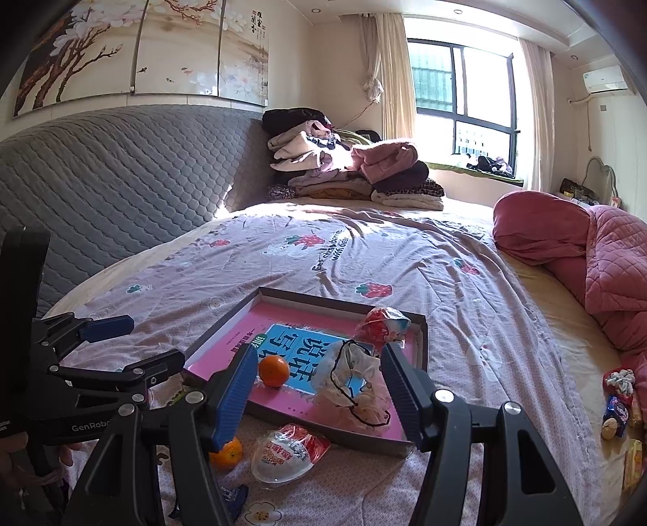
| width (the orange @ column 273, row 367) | 37 millimetres |
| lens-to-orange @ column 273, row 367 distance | 272 millimetres |
